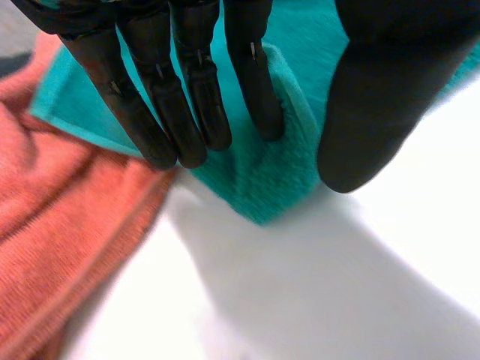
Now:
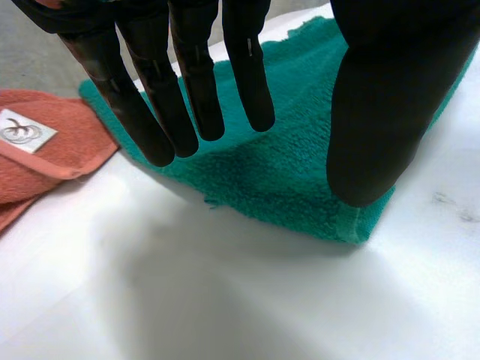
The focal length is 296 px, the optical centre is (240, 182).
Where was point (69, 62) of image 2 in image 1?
out of view
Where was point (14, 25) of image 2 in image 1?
out of view
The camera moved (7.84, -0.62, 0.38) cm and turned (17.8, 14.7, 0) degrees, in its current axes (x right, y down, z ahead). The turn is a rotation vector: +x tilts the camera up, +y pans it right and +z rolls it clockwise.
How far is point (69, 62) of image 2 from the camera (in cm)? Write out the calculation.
Same point in image 1: out of view, so can't triangulate
Depth by eye ≈ 58.2 cm
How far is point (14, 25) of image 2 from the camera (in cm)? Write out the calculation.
Same point in image 1: out of view, so can't triangulate
Depth by eye ≈ 51.4 cm
